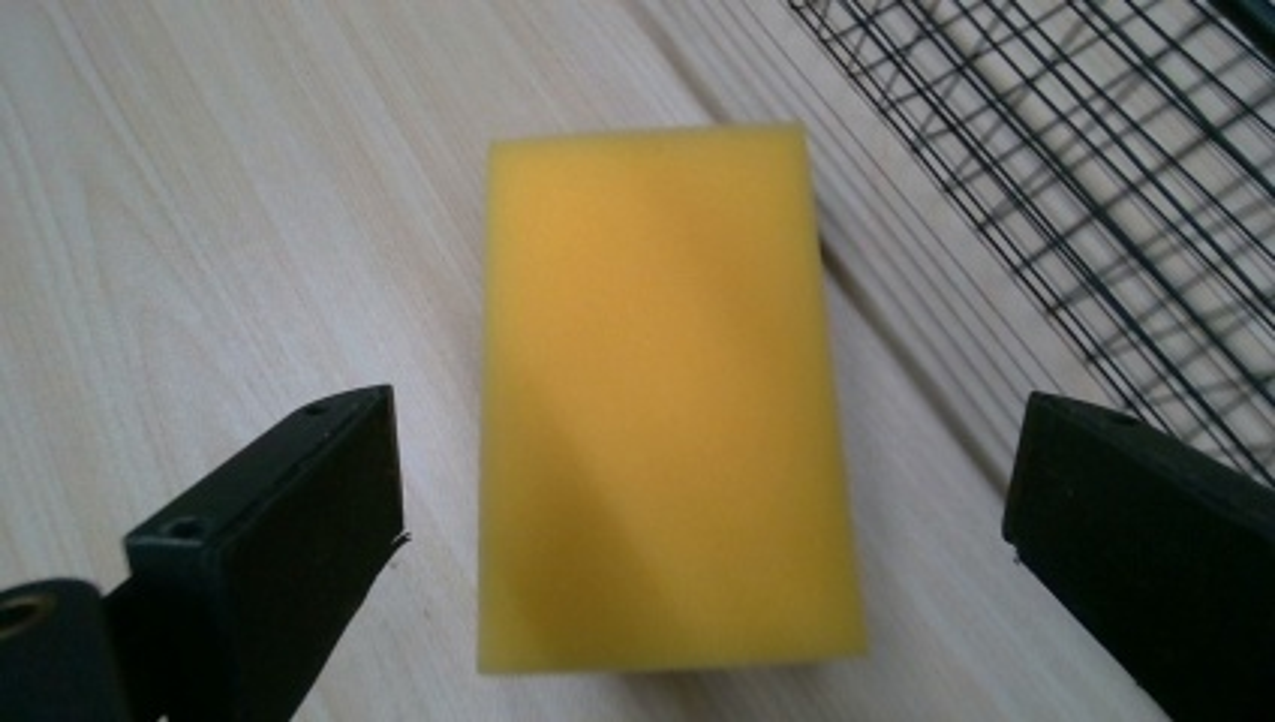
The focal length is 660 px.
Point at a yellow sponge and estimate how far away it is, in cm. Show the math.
Position in the image: (666, 546)
Opposite edges: (646, 135), (673, 667)
Size in the image = sqrt((673 - 646)^2 + (667 - 135)^2) = 533 px
Physical size ≈ 10.6 cm
Depth = focal length * physical size / size in the image = 660 * 10.6 / 533 = 13.1 cm
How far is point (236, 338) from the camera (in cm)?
16.6
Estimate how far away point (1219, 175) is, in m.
0.163
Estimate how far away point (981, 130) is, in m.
0.169
